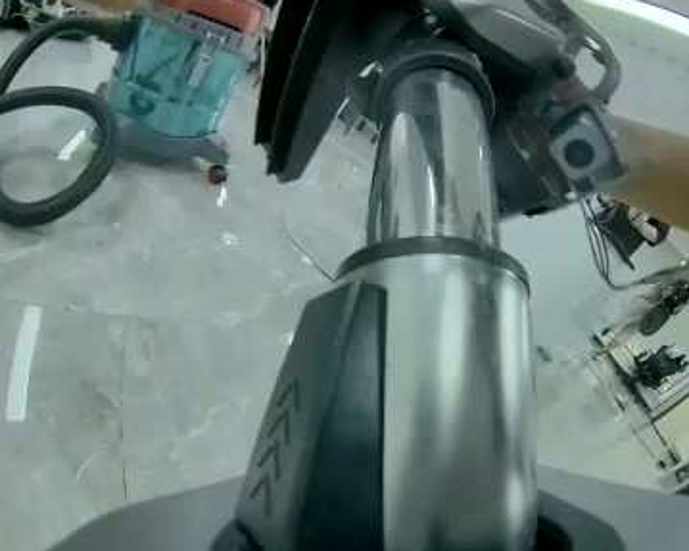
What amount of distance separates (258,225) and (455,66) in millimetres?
710

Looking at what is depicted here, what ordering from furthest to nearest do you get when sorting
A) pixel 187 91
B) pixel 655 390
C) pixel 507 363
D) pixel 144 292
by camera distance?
pixel 655 390
pixel 187 91
pixel 144 292
pixel 507 363

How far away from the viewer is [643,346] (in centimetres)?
290.8

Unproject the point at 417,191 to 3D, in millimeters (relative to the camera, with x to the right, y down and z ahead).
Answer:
(19, -24, 78)

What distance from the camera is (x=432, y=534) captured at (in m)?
0.04

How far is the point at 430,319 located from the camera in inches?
2.35

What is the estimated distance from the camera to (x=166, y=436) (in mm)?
308

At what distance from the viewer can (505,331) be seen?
0.196 ft

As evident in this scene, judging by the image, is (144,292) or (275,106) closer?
(275,106)

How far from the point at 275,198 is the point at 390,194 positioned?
0.88m

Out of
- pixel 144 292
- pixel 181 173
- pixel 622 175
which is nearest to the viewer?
pixel 622 175

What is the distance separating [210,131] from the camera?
2.384 feet

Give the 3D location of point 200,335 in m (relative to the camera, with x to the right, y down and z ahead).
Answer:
(-0.225, 0.087, 0.442)

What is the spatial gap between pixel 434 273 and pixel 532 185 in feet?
0.48

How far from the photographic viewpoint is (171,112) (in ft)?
1.98

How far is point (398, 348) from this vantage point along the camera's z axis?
59 millimetres

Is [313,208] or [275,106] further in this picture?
[313,208]

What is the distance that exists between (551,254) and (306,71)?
1024mm

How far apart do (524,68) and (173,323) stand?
1.639ft

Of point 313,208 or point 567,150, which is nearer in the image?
point 567,150

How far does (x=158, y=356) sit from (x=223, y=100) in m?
0.62

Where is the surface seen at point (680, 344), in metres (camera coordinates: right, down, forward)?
(4.974, 0.905, 2.497)

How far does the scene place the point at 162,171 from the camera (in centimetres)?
67.7
